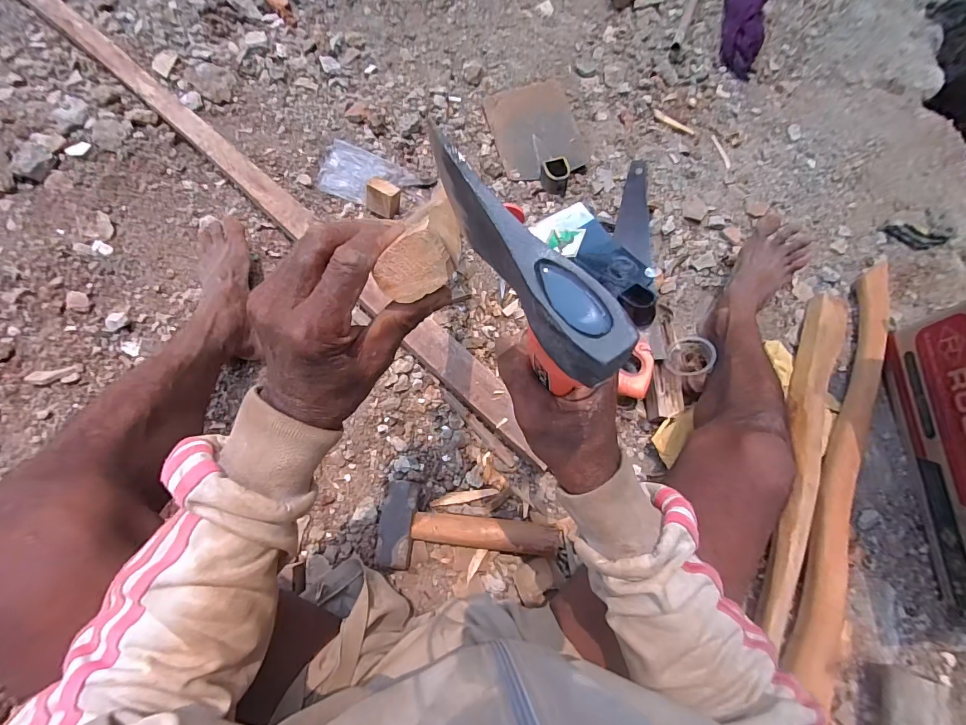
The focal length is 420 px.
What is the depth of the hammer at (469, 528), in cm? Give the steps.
Opposite edges: (379, 522), (564, 544)
Real span across the view ≈ 25.8 cm
Span in the image = √((564 - 379)² + (544 - 522)²) = 186 px
Distance = focal length · real span / span in the image = 420 · 25.8 / 186 = 58.3 cm
